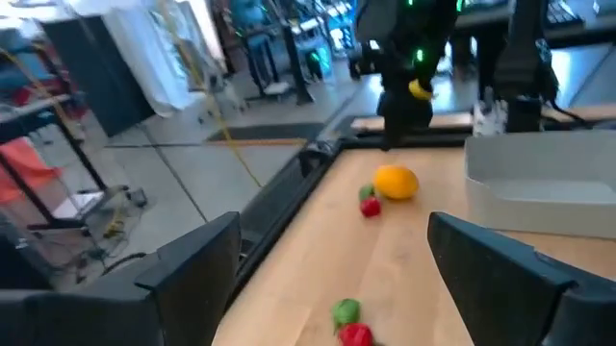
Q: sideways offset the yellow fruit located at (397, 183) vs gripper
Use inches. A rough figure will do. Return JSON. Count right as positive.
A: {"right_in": 5}
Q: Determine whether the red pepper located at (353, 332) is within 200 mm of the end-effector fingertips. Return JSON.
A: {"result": false}
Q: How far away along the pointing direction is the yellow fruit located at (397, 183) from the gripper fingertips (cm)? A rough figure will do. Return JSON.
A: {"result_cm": 37}
